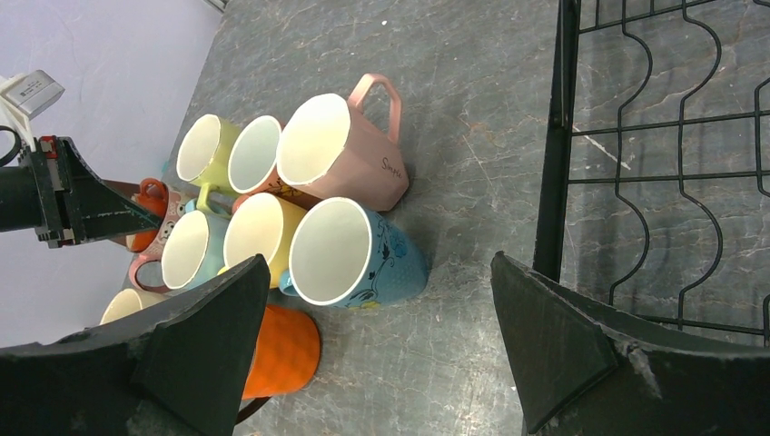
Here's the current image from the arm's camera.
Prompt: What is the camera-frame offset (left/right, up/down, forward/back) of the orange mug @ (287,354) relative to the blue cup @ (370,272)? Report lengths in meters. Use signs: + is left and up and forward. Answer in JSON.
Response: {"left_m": 0.079, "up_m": -0.088, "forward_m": 0.092}

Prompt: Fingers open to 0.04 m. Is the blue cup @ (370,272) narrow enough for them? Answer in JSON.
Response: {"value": false}

